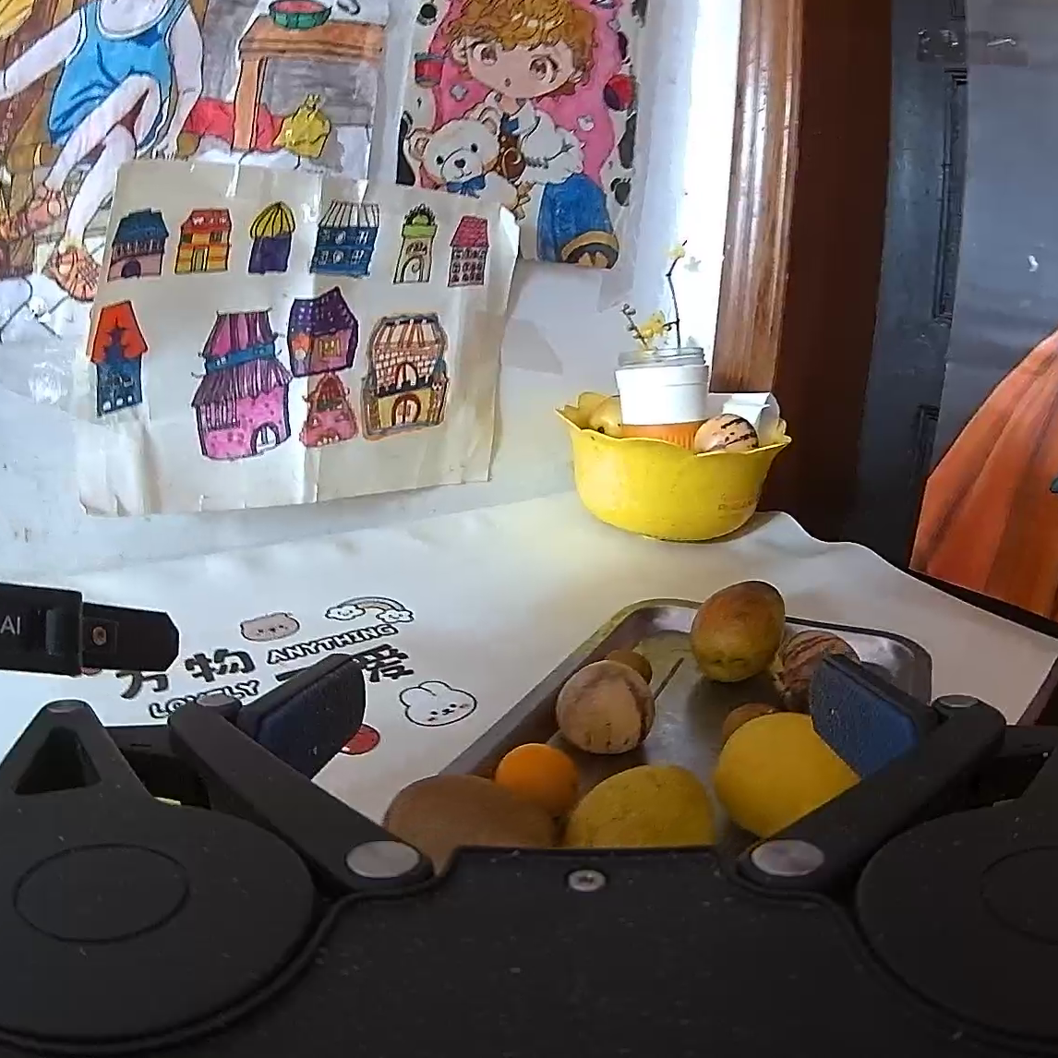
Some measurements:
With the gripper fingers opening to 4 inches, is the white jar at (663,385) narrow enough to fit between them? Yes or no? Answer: yes
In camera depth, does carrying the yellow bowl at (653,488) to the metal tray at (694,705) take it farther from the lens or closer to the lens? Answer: closer
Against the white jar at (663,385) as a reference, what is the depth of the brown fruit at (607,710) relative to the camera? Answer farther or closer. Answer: closer
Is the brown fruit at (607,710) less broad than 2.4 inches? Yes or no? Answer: yes
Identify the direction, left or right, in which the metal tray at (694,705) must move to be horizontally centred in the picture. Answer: left
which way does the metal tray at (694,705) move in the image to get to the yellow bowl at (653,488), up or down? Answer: up
